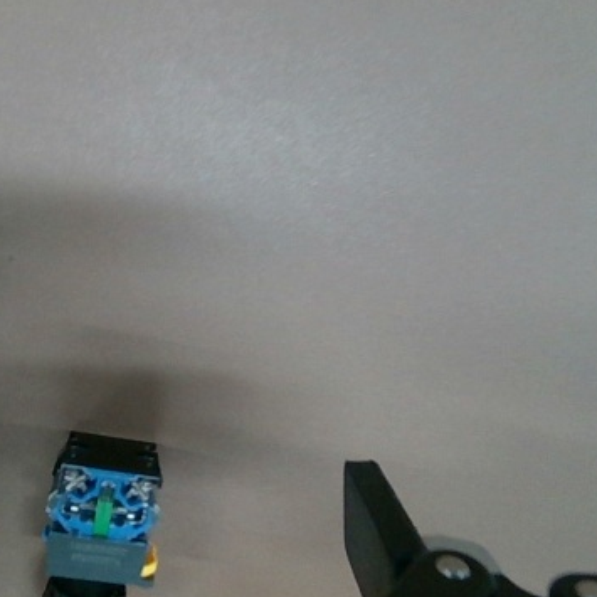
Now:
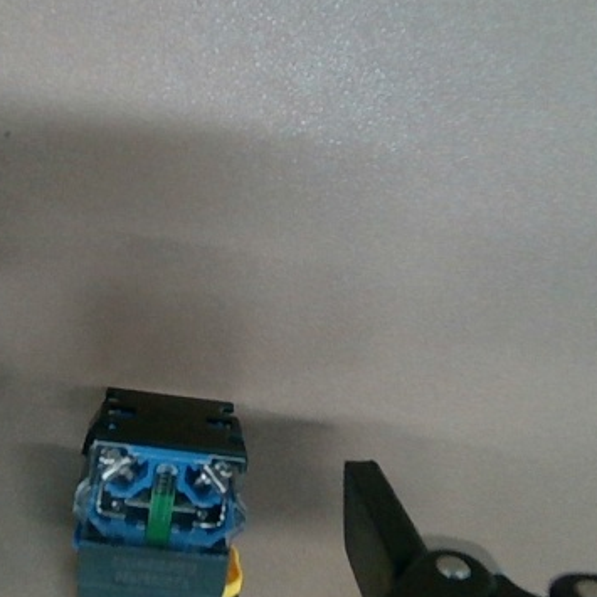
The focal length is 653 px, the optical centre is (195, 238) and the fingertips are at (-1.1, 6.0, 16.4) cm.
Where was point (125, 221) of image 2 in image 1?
[88, 316]
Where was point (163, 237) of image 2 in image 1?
[113, 328]
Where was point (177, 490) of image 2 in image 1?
[115, 499]
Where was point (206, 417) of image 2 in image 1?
[136, 452]
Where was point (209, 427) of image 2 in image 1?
[138, 458]
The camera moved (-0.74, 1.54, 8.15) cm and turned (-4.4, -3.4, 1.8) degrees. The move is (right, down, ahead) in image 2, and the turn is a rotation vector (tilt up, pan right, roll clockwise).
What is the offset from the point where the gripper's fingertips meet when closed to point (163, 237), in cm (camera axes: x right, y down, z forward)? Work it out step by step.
In image 1: (113, 328)
Lens distortion: small
Without the rotation = (113, 328) rotated by (4.4, 3.4, -1.8) degrees = (155, 279)
Disparity in y = 279 - 237 = 42 px
Pixels from centre = 279 - 238 = 41 px
Depth = (focal length · move down - pixels from centre · move ahead) / disparity = (653 · 1.54 - 41 · 8.15) / 42 = (1005.62 - 334.15) / 42 = 671.47 / 42 = 16.0 cm
Right of the camera = (x - centre x) · depth / focal length = (163 - 195) · 16.0 / 653 = -0.8 cm
Down from the camera = (y - centre y) · depth / focal length = (237 - 238) · 16.0 / 653 = 0.0 cm
From the fingertips = (right, down, depth) - fingertips = (-0.8, 0.0, 16.0) - (-1.1, 6.0, 16.4) = (0.3, -6.0, -0.4) cm
Between the fingers? no
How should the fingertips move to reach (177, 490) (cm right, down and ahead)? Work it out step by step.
In image 1: (115, 499)
Lens distortion: small
Without the rotation = (115, 499) rotated by (4.4, 3.4, -1.8) degrees = (163, 443)
Disparity in y = 443 - 490 = -47 px
Pixels from centre = 443 - 238 = 205 px
Depth = (focal length · move down - pixels from centre · move ahead) / disparity = (653 · 1.54 - 205 · 8.15) / (-47) = (1005.62 - 1670.75) / (-47) = -665.13 / (-47) = 14.2 cm
Right of the camera = (x - centre x) · depth / focal length = (177 - 195) · 14.2 / 653 = -0.4 cm
Down from the camera = (y - centre y) · depth / focal length = (490 - 238) · 14.2 / 653 = 5.5 cm
From the fingertips = (right, down, depth) - fingertips = (-0.4, 5.5, 14.2) - (-1.1, 6.0, 16.4) = (0.7, -0.5, -2.2) cm
Between the fingers? yes
